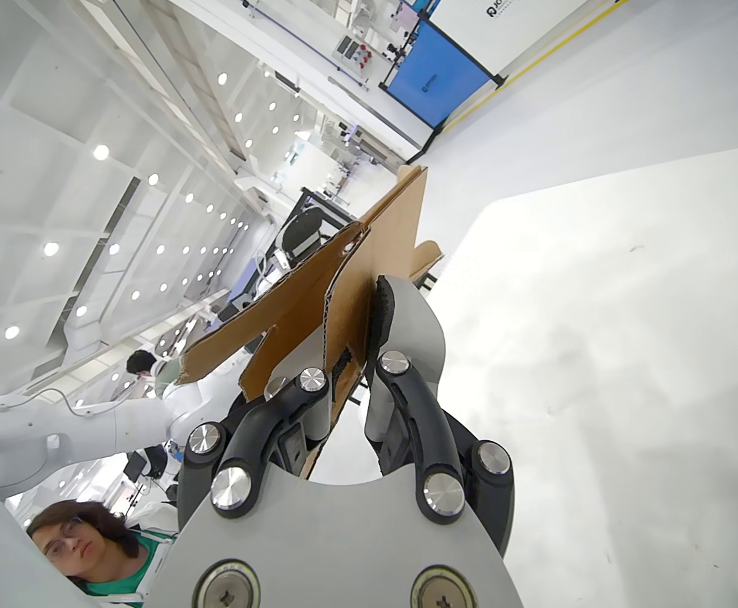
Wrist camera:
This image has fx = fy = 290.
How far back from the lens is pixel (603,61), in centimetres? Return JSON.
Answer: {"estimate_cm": 172.1}
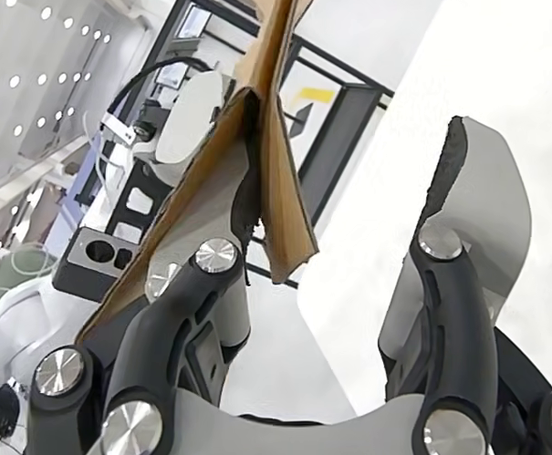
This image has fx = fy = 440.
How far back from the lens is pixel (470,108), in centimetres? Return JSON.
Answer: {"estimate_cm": 51.5}
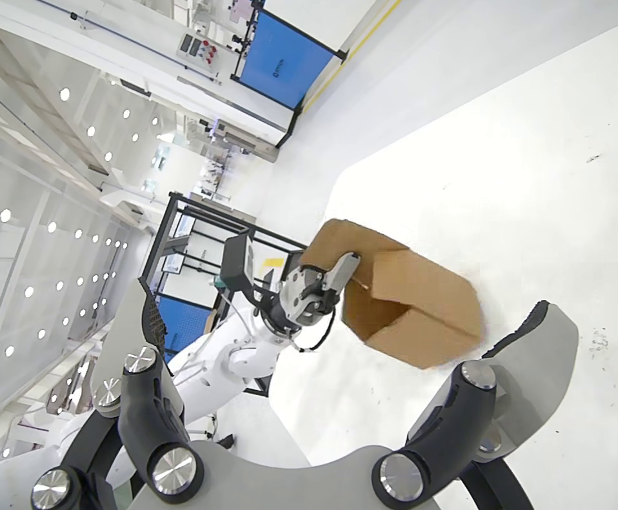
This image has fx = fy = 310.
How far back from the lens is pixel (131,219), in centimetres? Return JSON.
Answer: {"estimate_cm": 538.3}
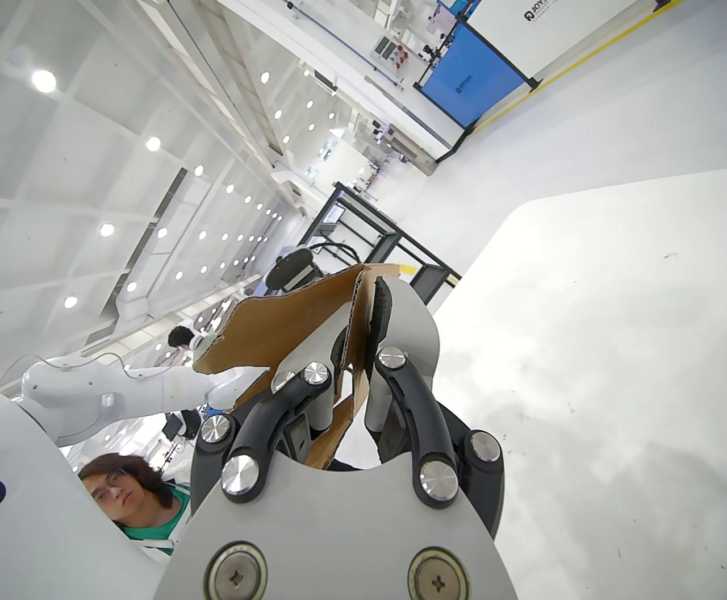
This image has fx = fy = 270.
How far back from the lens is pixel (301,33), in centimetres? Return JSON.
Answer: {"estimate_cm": 288.6}
